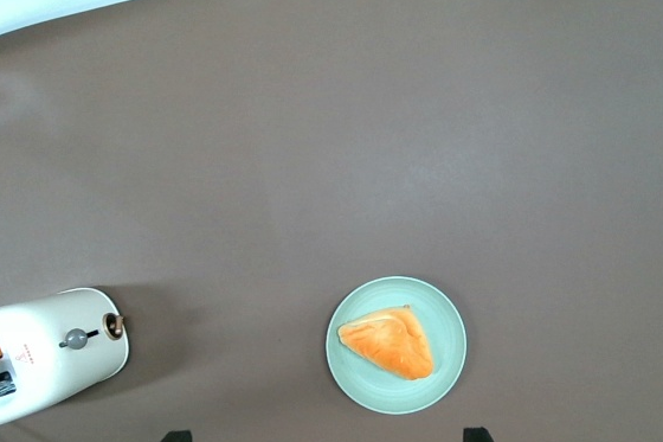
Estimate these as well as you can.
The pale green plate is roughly 0.202 m across.
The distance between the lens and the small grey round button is 0.529 m.
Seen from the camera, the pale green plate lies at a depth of 0.661 m.
